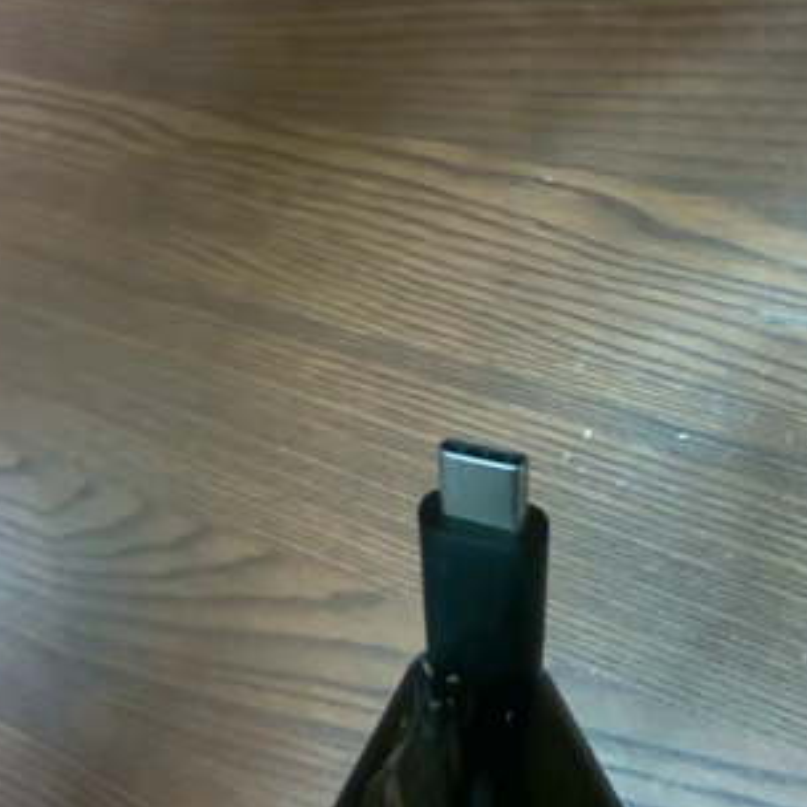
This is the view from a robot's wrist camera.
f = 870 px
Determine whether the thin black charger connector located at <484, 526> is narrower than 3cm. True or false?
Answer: true
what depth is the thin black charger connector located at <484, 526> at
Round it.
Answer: 8cm
